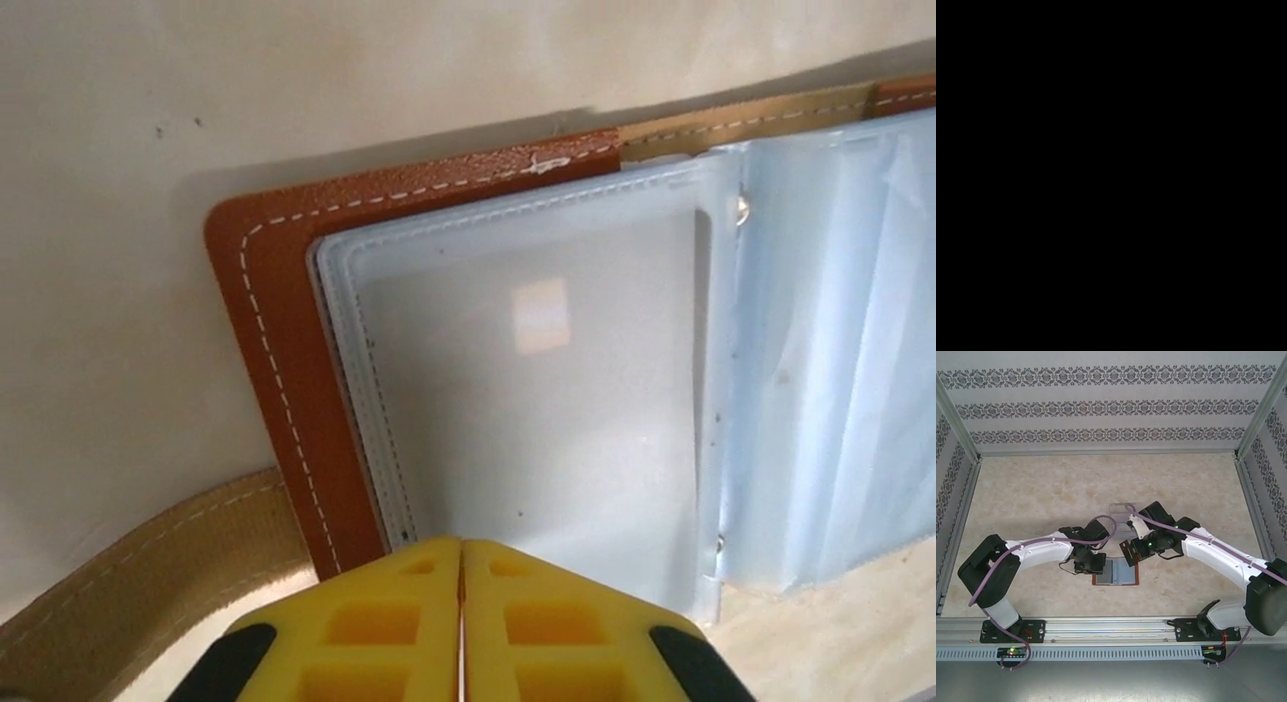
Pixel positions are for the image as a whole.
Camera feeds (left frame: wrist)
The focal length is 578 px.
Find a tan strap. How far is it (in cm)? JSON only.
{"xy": [133, 600], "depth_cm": 8.2}
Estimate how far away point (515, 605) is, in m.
0.07
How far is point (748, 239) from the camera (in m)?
0.09
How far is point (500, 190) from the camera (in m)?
0.08
